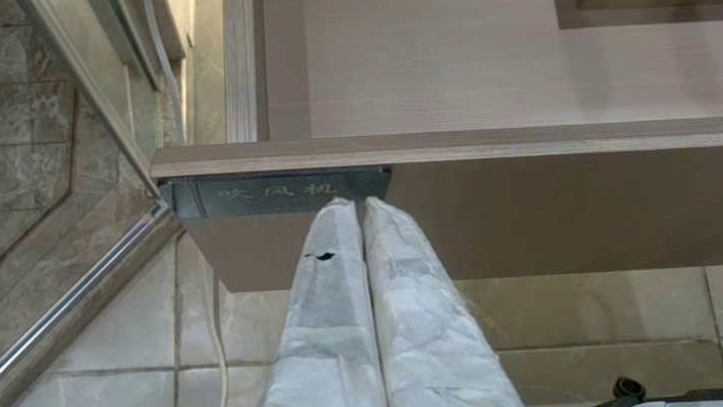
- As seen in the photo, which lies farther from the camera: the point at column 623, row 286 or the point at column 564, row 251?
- the point at column 623, row 286
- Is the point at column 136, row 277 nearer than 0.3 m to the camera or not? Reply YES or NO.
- NO
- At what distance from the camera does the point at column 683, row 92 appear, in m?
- 0.496 m
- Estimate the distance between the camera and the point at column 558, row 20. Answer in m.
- 0.505 m
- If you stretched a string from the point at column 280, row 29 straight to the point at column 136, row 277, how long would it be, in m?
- 0.313 m
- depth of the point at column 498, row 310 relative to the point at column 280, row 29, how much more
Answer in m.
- 0.199 m
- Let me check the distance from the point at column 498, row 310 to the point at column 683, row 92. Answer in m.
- 0.282 m
